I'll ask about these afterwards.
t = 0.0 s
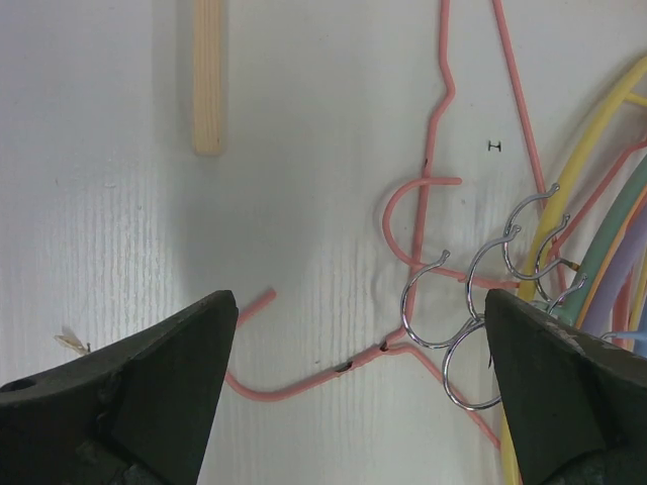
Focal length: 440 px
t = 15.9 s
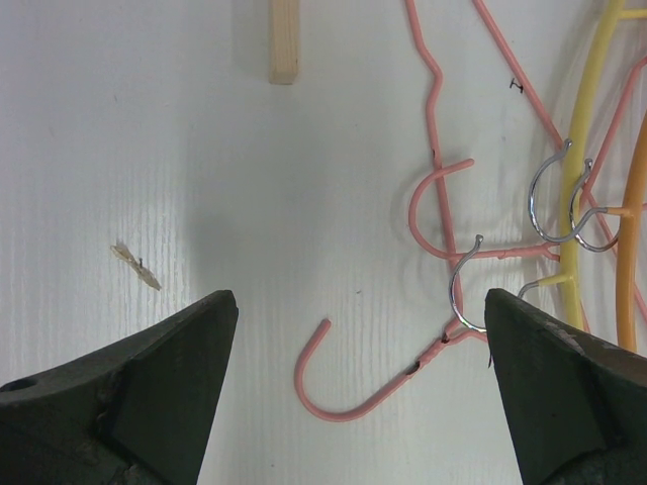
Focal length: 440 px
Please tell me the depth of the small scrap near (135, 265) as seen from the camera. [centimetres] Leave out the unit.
22.9
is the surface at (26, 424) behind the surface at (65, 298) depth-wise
No.
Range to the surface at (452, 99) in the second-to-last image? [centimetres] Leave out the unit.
25.4
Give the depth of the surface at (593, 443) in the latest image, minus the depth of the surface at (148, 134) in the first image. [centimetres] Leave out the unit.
-14.5
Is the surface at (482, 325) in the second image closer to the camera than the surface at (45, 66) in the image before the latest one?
No.
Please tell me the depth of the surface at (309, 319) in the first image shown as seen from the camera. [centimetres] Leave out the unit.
24.8
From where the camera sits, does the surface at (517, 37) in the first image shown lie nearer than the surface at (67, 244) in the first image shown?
No.
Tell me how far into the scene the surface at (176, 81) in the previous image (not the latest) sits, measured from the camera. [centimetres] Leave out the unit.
22.1
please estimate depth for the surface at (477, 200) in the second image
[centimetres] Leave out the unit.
25.9
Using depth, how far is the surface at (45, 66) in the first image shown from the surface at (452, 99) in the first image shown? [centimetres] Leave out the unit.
20.7
